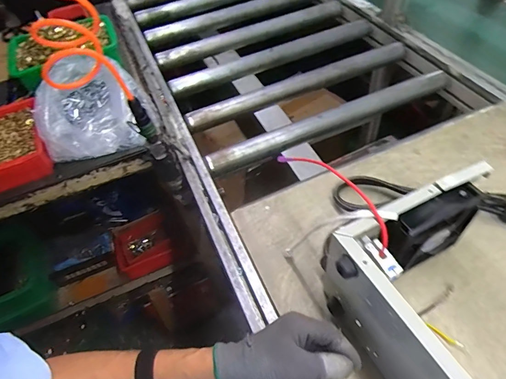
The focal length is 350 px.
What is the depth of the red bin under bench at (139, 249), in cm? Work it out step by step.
Edge pixels: (115, 259), (169, 238)
True size ≈ 15.9 cm
Size in pixels = sqrt((169 - 115)^2 + (259 - 238)^2) = 58 px
Depth = focal length * true size / size in pixels = 350 * 15.9 / 58 = 95.9 cm
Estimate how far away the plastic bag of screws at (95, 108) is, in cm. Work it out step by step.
Edge pixels: (33, 114), (156, 114)
True size ≈ 24.7 cm
Size in pixels = 156 - 33 = 123 px
Depth = focal length * true size / size in pixels = 350 * 24.7 / 123 = 70.3 cm
